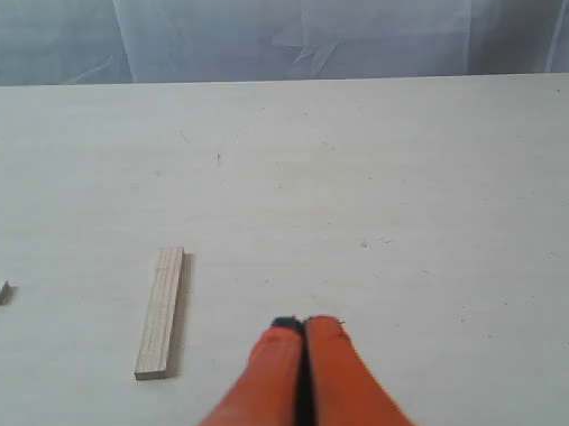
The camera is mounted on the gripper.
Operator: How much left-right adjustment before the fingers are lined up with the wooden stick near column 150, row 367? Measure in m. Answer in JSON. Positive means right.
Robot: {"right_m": -0.088}
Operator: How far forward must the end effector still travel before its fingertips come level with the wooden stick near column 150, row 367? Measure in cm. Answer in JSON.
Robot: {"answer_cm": 16.8}
